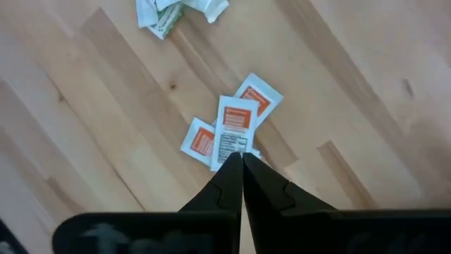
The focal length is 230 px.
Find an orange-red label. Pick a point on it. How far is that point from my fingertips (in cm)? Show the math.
Where the fingertips would meet: pixel (246, 165), depth ≈ 10.9 cm
Orange-red label: pixel (237, 116), depth ≈ 18.7 cm
Ahead = object depth − fingertip depth = 18.7 − 10.9 = 7.8 cm
Right of the fingertips ≈ 0.0 cm
Down from the fingertips ≈ -2.6 cm
Total distance = √(ahead² + right² + down²) = √(7.8² + 0.0² + (-2.6)²) = 8.2 cm
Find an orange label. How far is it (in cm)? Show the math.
Position in the image: (251, 94)
Opposite edges: (245, 90), (264, 109)
Size in the image = √((264 − 245)² + (109 − 90)²) = 27 px
Real size ≈ 2.2 cm
Distance = focal length × real size / size in the image = 230 × 2.2 / 27 = 18.7 cm
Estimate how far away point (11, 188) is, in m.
0.26
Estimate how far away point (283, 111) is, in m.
0.18
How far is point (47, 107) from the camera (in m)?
0.23
